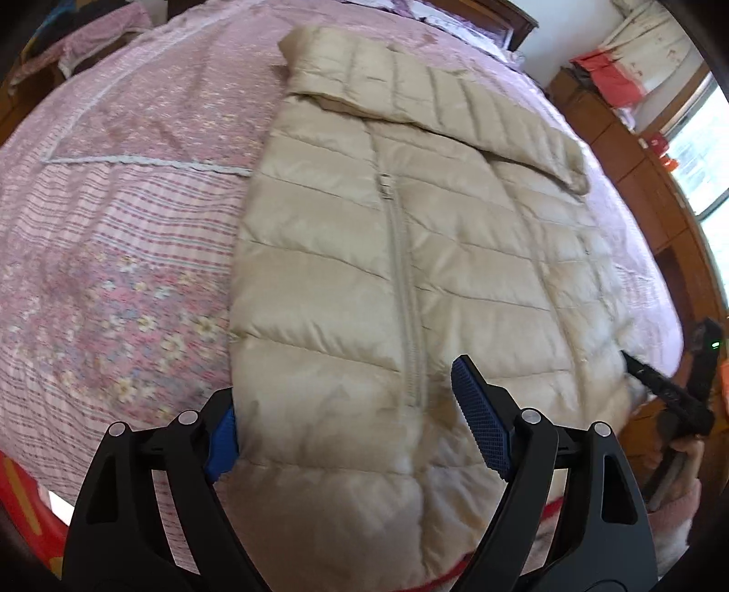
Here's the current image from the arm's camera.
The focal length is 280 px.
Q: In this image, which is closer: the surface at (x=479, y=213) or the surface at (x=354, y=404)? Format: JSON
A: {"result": "surface at (x=354, y=404)"}
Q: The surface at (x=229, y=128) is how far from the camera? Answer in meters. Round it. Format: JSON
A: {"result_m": 0.17}
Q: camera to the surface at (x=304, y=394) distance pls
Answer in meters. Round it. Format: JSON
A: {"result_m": 0.10}
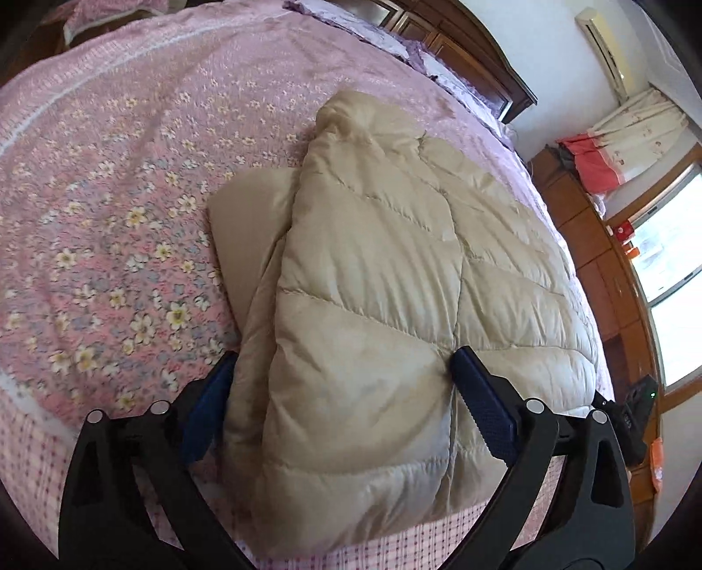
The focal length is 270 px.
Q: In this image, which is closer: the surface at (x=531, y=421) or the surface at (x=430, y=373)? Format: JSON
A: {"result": "surface at (x=531, y=421)"}
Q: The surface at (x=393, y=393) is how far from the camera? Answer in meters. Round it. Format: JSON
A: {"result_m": 0.09}
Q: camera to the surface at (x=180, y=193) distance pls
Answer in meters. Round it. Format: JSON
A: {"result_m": 0.12}
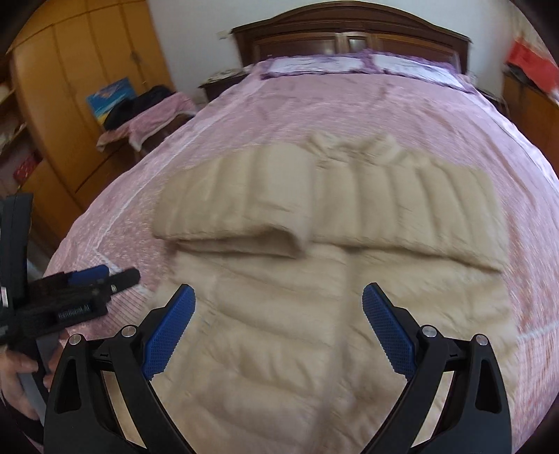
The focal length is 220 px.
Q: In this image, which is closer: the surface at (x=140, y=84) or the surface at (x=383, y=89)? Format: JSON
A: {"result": "surface at (x=383, y=89)"}
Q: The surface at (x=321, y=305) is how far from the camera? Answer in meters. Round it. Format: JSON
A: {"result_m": 0.19}
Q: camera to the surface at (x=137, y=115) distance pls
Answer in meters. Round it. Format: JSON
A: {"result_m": 1.11}
